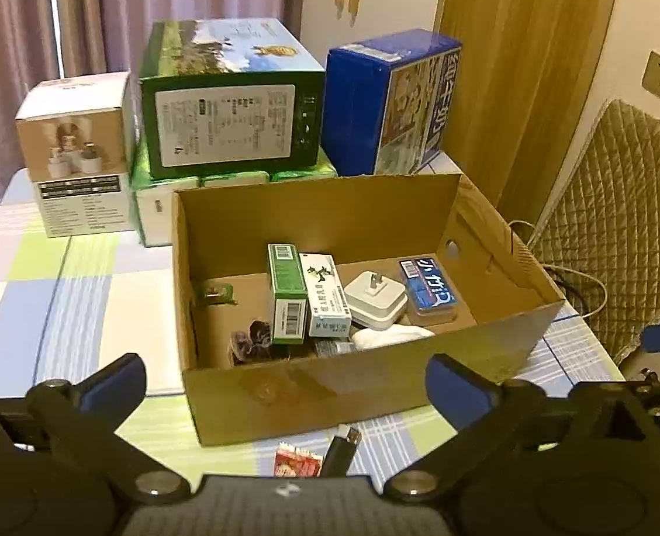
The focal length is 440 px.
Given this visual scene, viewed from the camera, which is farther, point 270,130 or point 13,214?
point 13,214

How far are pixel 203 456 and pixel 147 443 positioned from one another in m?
0.053

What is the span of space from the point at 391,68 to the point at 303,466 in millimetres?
439

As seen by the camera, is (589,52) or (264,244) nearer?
(264,244)

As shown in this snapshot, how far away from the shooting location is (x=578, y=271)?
3.103 feet

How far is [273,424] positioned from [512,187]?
91.6 cm

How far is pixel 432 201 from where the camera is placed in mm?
516

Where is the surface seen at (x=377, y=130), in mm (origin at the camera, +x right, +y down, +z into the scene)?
(63, -175, 537)

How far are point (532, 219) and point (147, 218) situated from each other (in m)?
1.030

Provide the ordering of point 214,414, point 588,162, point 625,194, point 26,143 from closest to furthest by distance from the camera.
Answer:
point 214,414 < point 26,143 < point 625,194 < point 588,162

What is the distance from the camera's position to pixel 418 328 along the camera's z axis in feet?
1.507

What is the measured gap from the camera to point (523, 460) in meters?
0.065

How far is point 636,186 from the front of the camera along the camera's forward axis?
30.25 inches

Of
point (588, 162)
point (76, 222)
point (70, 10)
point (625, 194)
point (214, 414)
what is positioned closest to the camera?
point (214, 414)

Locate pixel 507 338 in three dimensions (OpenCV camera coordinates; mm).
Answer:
(160, 63, 365)

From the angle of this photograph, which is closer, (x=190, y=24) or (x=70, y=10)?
(x=190, y=24)

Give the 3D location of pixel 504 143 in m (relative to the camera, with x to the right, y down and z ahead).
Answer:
(0.402, -0.277, 0.911)

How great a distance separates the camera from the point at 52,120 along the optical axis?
15.73 inches

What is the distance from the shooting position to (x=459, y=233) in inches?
20.56

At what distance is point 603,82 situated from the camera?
843 millimetres

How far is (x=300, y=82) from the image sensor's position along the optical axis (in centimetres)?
44.2

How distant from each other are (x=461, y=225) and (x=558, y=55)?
24.05 inches

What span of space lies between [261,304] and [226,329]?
2.08 inches
